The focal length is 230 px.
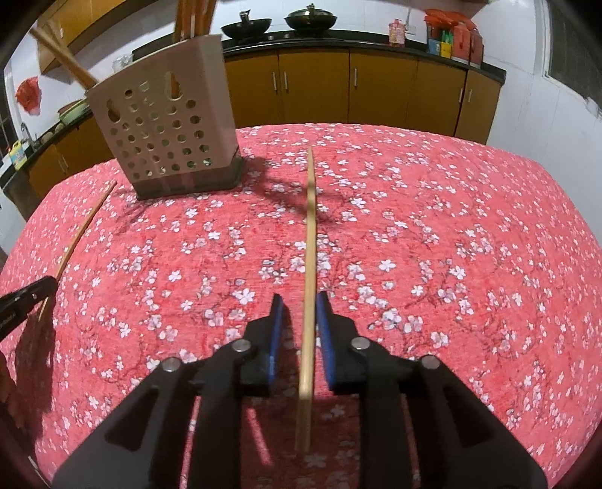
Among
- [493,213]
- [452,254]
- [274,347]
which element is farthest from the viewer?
[493,213]

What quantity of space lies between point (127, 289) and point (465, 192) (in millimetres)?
328

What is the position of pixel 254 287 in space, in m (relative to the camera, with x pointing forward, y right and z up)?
(0.140, -0.028, -0.026)

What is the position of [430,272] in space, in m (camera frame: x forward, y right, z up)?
(0.139, 0.089, -0.018)

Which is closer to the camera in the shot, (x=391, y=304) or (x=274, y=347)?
(x=274, y=347)

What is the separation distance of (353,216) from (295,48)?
3.955ft

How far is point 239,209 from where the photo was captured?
0.616ft

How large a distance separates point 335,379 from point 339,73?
1.349 m

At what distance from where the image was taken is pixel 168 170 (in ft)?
0.625

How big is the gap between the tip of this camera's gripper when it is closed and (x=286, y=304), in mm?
10

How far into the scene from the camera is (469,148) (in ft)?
0.904

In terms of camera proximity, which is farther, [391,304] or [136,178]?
[136,178]

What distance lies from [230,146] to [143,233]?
11.4 cm

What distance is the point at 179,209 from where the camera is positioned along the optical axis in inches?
7.69

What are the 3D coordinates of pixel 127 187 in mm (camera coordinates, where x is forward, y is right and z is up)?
(238, -229, 77)

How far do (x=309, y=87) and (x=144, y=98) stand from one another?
119.4cm

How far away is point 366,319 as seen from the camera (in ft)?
0.402

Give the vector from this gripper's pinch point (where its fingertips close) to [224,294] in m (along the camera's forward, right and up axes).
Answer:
(0.008, -0.048, 0.006)

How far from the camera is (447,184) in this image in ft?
0.674

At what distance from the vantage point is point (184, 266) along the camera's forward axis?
0.499 feet

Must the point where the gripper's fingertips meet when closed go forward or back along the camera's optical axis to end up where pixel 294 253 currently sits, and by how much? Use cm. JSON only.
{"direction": "forward", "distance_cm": 2.6}

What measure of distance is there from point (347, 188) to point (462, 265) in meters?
0.118

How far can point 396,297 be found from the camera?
0.129 m

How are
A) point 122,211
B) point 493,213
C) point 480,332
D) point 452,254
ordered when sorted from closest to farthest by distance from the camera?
point 480,332 → point 452,254 → point 493,213 → point 122,211

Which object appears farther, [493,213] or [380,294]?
[493,213]

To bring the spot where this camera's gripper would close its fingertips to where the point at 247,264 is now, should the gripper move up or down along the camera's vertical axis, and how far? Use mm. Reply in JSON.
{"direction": "up", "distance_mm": 24}

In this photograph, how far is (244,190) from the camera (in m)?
0.205
